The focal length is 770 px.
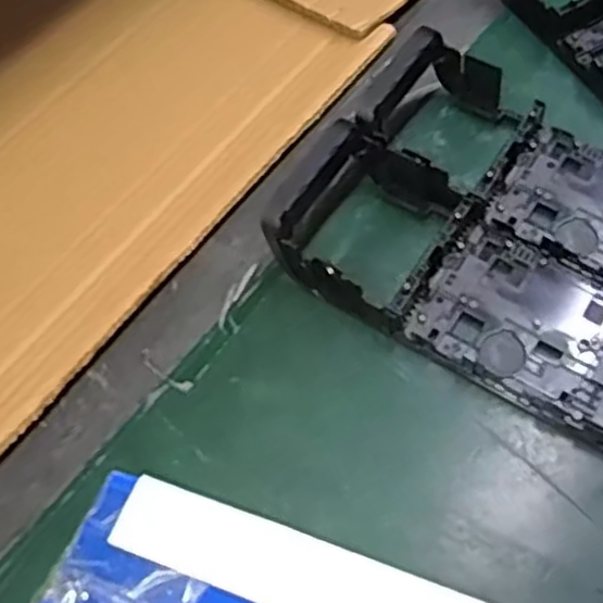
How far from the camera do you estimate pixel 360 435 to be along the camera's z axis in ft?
1.166

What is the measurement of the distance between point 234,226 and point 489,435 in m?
0.173

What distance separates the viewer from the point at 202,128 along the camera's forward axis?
1.524 ft

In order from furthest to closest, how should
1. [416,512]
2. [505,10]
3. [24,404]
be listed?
1. [505,10]
2. [24,404]
3. [416,512]

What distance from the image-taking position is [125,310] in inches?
15.40

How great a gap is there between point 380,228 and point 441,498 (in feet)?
0.479

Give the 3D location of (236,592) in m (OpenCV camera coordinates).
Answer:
(-0.025, 0.119, 0.324)

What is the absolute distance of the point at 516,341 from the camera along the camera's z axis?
1.178ft

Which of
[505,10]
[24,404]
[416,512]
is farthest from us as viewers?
[505,10]

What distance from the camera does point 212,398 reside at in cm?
37.5

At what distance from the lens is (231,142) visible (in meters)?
0.443

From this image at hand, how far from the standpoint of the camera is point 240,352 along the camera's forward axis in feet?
1.260

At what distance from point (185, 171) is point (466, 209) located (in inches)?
6.55

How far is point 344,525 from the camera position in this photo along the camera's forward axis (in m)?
0.332

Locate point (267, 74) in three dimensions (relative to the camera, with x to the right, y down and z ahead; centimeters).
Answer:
(-1.8, -13.8, 46.6)

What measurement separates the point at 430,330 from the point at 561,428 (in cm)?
7.6

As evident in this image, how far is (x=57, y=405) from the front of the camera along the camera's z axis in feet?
1.251

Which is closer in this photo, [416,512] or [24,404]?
[416,512]

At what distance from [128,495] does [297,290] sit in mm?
124

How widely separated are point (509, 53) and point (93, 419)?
1.044 feet

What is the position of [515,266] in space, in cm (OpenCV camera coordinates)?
(10.9, -1.8, 37.7)

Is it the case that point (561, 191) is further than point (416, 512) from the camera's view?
Yes
